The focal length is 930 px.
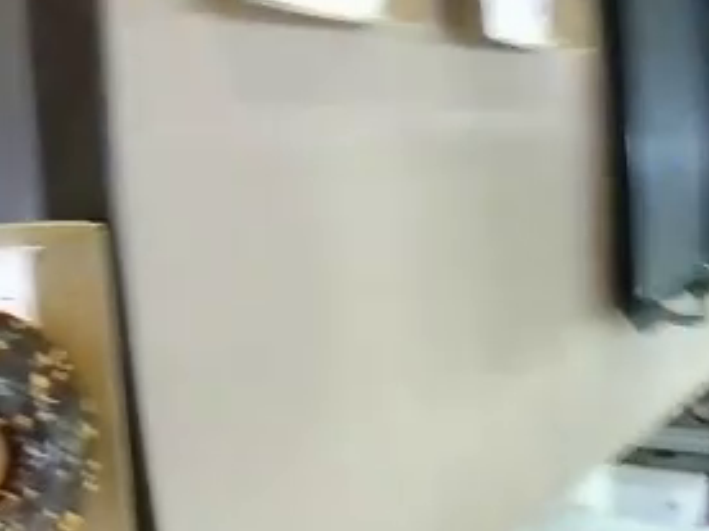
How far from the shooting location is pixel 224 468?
41.2 cm

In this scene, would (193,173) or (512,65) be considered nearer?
(193,173)

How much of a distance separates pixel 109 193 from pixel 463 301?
0.973 feet

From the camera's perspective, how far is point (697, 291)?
0.882 meters

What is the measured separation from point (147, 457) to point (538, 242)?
0.367 metres

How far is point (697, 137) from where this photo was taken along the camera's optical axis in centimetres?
87.7

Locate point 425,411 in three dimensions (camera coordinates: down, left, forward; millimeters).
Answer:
(86, -42, 542)

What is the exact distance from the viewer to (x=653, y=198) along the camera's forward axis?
2.537 feet

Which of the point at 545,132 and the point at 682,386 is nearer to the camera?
the point at 545,132

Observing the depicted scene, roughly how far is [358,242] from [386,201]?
3.4 cm

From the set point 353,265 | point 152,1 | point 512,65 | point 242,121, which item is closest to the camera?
point 152,1

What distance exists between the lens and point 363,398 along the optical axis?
0.494m

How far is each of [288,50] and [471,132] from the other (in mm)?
171

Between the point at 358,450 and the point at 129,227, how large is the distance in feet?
0.624

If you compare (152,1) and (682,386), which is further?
(682,386)

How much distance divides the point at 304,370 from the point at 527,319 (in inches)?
9.37

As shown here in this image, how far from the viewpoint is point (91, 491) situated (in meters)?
0.311

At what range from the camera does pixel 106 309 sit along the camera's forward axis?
1.033 ft

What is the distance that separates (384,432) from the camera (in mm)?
508

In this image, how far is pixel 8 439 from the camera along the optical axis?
284mm

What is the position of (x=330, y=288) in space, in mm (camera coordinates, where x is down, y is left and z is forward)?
(12, 12, 473)

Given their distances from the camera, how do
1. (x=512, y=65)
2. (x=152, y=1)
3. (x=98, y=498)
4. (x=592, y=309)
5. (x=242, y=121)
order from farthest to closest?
(x=592, y=309)
(x=512, y=65)
(x=242, y=121)
(x=152, y=1)
(x=98, y=498)

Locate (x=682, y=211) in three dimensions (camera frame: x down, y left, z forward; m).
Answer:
(-0.054, -0.306, 0.836)
